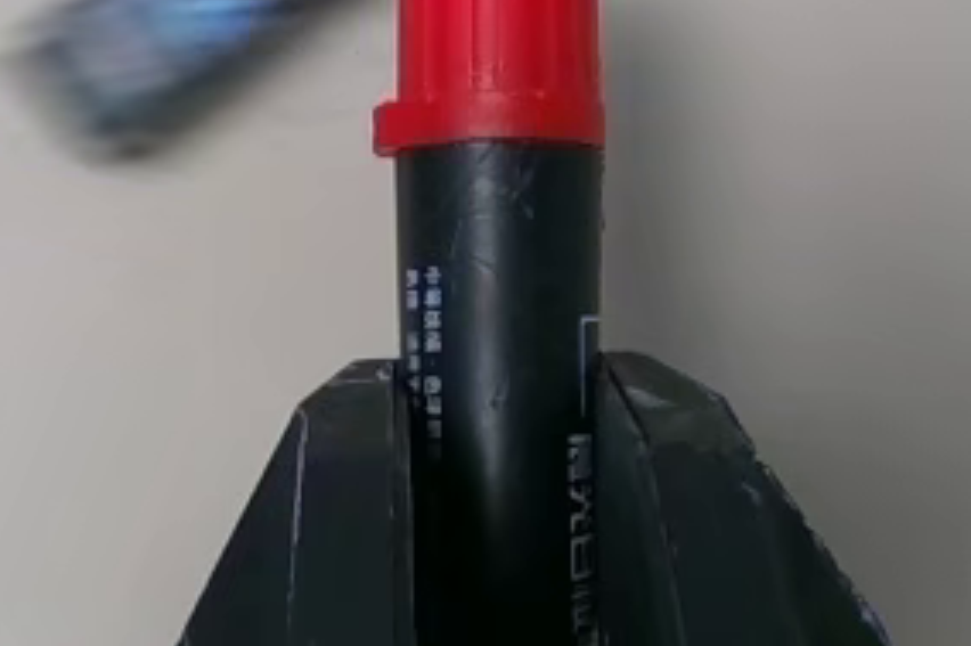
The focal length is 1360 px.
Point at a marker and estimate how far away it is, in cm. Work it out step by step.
Pixel: (494, 121)
Endpoints: (401, 367), (593, 367)
Span in pixels = 593 - 401 = 192 px
Actual span ≈ 1.6 cm
Depth = focal length * actual span / span in pixels = 1360 * 1.6 / 192 = 11.3 cm
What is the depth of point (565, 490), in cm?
10.9
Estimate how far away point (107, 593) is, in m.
0.165
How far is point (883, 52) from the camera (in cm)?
17.0
